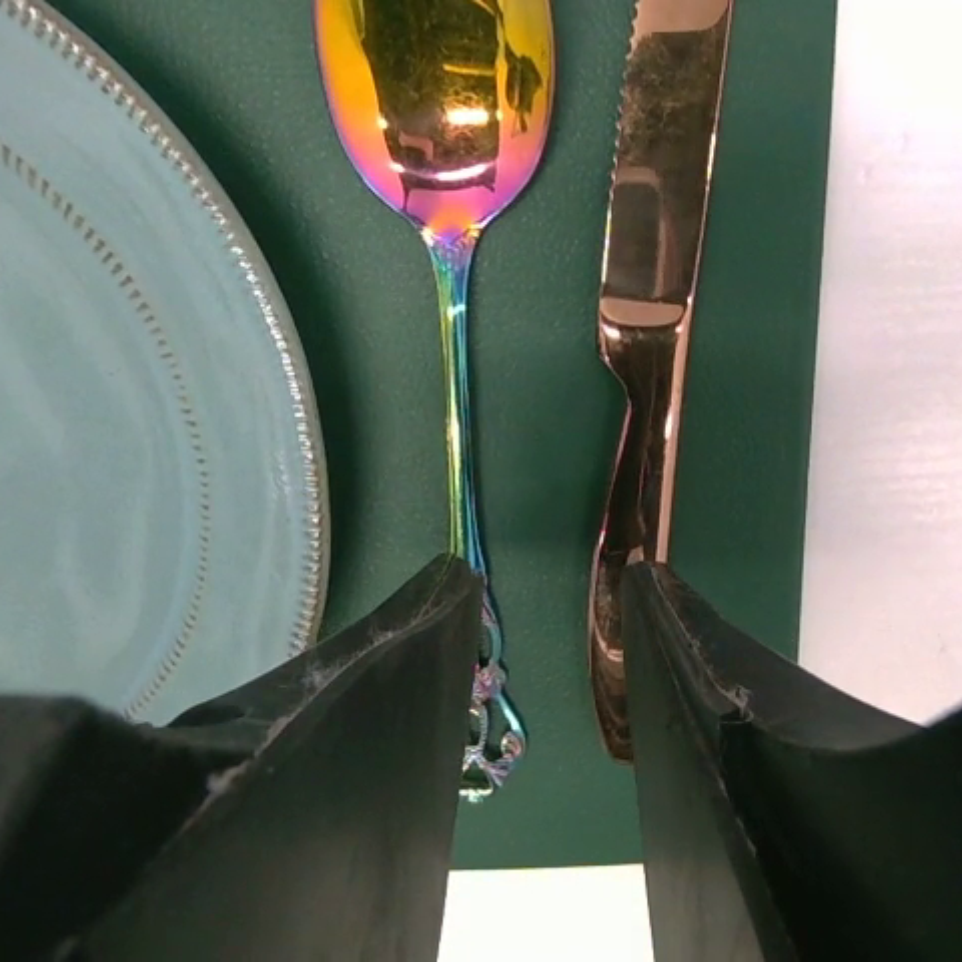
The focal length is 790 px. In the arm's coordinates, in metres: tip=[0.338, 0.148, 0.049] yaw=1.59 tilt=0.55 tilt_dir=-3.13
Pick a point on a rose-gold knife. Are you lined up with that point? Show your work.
Rose-gold knife: at (676, 59)
Where the gripper would land: (550, 509)
Offset right in the picture ≈ 0.024 m
Offset up in the picture ≈ 0.094 m
Picture right, in the arm's axes = (cos(yaw), sin(yaw)) = (cos(1.59), sin(1.59)) = (-0.019, 1.000)
Picture up, in the arm's axes = (-sin(yaw), cos(yaw)) = (-1.000, -0.019)
Move = offset right · picture right + offset up · picture up = 0.024 · (-0.019, 1.000) + 0.094 · (-1.000, -0.019) = (-0.094, 0.022) m
Target = tip + move = (0.338, 0.148) + (-0.094, 0.022) = (0.244, 0.170) m
Distance to move = √((-0.094)² + 0.022²) = 0.097 m
Lined up (within 0.02 m)? 0.097 ≥ 0.02, so no
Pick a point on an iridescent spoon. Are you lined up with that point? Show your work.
Iridescent spoon: at (439, 85)
Where the gripper would land: (550, 509)
Offset right in the picture ≈ -0.019 m
Offset up in the picture ≈ 0.087 m
Picture right, in the arm's axes = (cos(yaw), sin(yaw)) = (cos(1.59), sin(1.59)) = (-0.019, 1.000)
Picture up, in the arm's axes = (-sin(yaw), cos(yaw)) = (-1.000, -0.019)
Move = offset right · picture right + offset up · picture up = -0.019 · (-0.019, 1.000) + 0.087 · (-1.000, -0.019) = (-0.087, -0.021) m
Target = tip + move = (0.338, 0.148) + (-0.087, -0.021) = (0.251, 0.127) m
Distance to move = √((-0.087)² + (-0.021)²) = 0.089 m
Lined up (within 0.02 m)? 0.089 ≥ 0.02, so no
